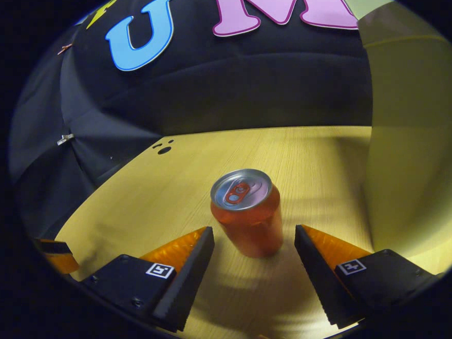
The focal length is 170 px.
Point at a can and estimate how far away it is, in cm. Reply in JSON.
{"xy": [245, 196], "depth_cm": 12.7}
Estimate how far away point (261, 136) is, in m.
0.490
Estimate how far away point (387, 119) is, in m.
0.126
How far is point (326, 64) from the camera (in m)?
0.302
